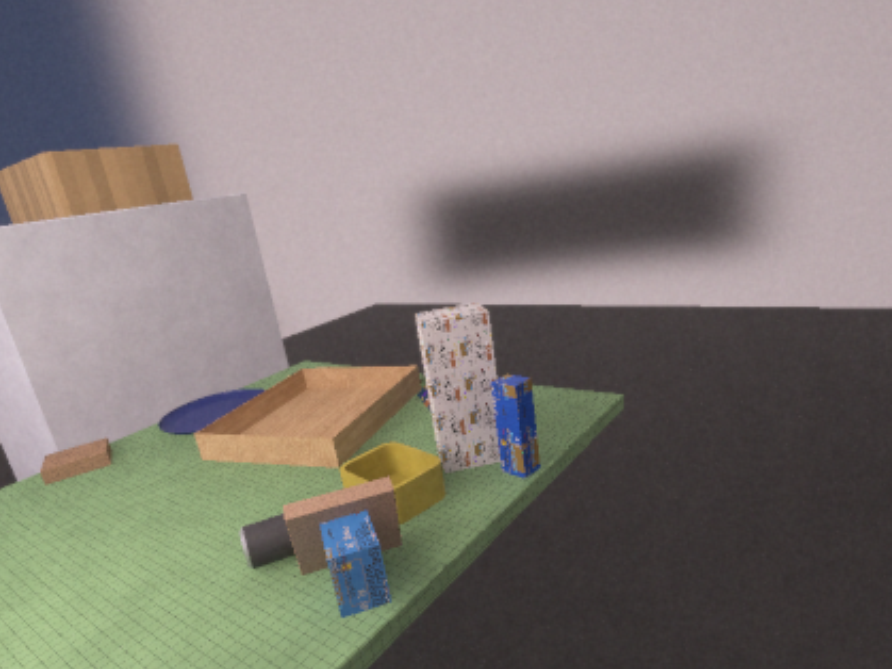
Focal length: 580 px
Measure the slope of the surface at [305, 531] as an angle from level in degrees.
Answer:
74
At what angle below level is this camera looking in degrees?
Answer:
15
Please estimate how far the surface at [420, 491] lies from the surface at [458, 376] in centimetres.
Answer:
17.0
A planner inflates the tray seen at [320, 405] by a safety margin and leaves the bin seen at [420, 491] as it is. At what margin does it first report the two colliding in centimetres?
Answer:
9.3
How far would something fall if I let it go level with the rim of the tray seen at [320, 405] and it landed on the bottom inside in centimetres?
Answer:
5.1
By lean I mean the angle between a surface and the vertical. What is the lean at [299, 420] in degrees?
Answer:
90
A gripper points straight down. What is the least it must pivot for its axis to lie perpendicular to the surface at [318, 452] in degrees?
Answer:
90
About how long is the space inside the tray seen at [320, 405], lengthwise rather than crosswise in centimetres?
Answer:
34.2
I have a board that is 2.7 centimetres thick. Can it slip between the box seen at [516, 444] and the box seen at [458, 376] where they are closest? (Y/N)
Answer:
N.
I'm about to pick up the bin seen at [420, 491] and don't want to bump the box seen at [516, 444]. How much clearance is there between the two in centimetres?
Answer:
9.1
